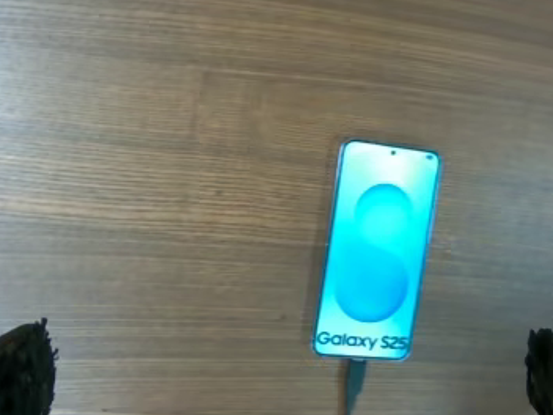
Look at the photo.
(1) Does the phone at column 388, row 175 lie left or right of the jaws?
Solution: right
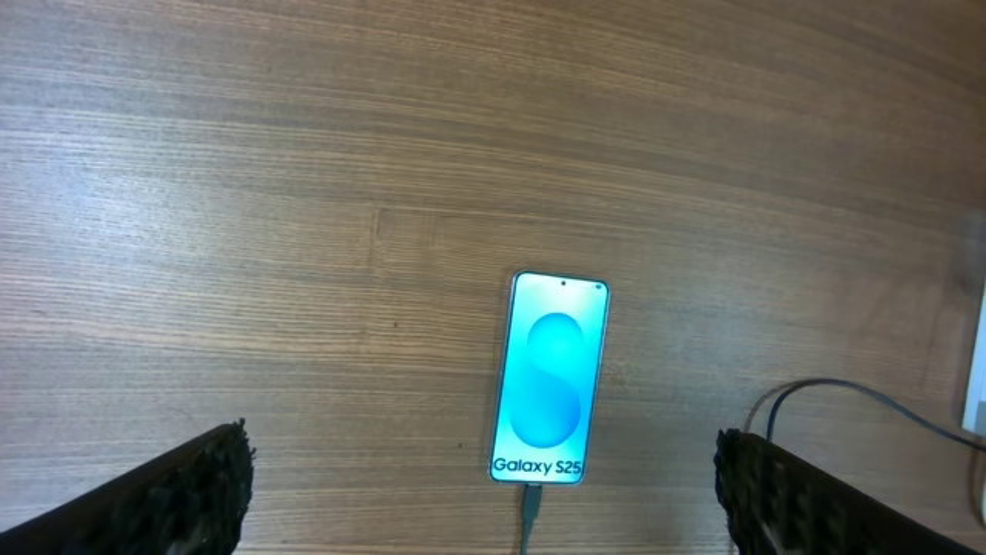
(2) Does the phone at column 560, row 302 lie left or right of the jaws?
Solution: right
